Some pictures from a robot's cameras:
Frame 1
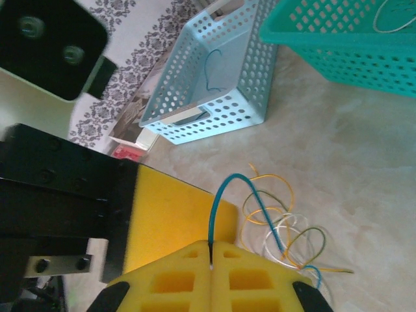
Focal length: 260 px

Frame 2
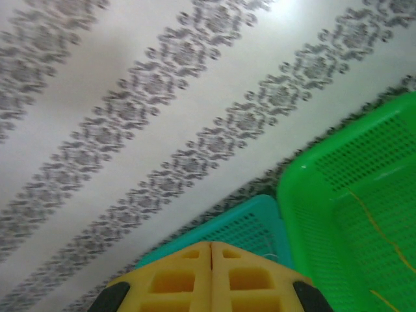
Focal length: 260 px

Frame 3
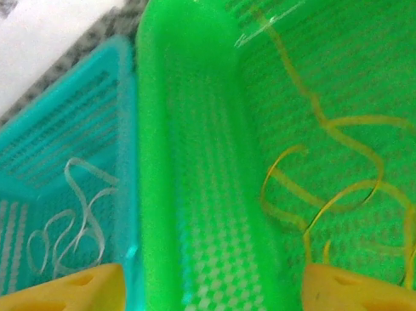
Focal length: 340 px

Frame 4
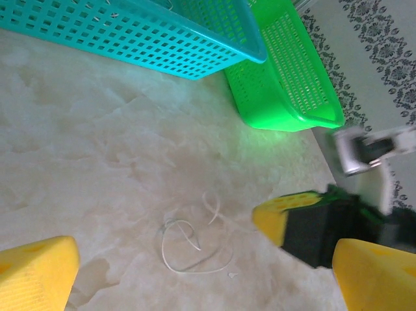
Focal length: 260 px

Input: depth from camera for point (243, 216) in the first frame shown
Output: Approximately 306 mm
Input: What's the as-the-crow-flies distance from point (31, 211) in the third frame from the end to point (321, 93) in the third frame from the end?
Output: Approximately 546 mm
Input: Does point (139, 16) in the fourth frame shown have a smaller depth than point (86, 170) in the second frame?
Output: Yes
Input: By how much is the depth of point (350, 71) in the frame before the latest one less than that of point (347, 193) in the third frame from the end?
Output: 153 mm
